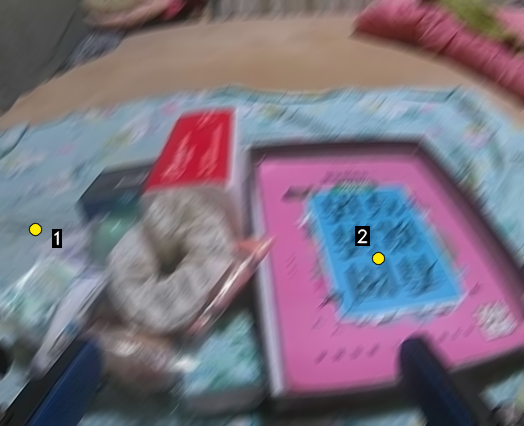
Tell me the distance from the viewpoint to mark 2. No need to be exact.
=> roughly 30 centimeters
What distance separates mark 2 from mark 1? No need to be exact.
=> roughly 39 centimeters
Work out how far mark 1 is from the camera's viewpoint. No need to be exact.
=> roughly 38 centimeters
